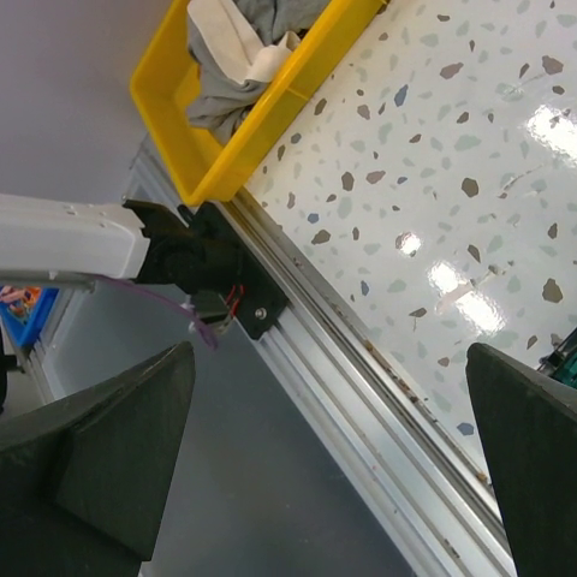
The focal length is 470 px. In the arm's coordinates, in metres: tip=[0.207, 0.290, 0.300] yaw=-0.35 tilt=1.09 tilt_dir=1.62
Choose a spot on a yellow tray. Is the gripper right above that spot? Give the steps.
Yellow tray: at (213, 173)
Going straight down, the gripper lands at: (547, 341)
Offset right in the image ≈ -0.334 m
Offset up in the image ≈ 0.188 m
Image right, in the arm's axes = (cos(yaw), sin(yaw)) = (cos(-0.35), sin(-0.35)) = (0.939, -0.343)
Image up, in the arm's axes = (-sin(yaw), cos(yaw)) = (0.343, 0.939)
Move = offset right · image right + offset up · image up = -0.334 · (0.939, -0.343) + 0.188 · (0.343, 0.939) = (-0.249, 0.291) m
Goal = tip + move = (0.207, 0.290) + (-0.249, 0.291) = (-0.042, 0.581) m
Length of the move = √((-0.249)² + 0.291²) = 0.383 m
Lined up (within 0.02 m)? 0.383 ≥ 0.02, so no
